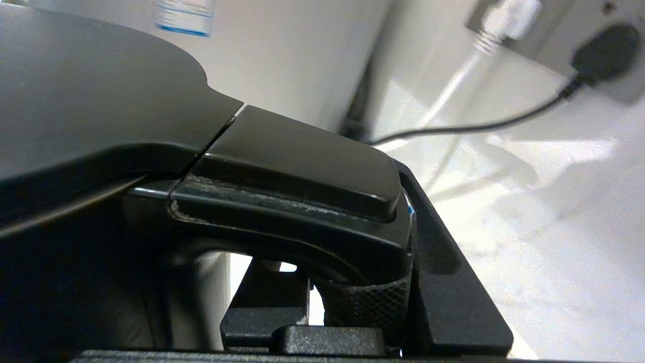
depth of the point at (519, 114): 12.8 inches
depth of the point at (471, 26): 14.0 inches
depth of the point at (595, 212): 11.0 inches
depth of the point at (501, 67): 13.2 inches
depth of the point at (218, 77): 13.8 inches
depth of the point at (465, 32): 14.3 inches
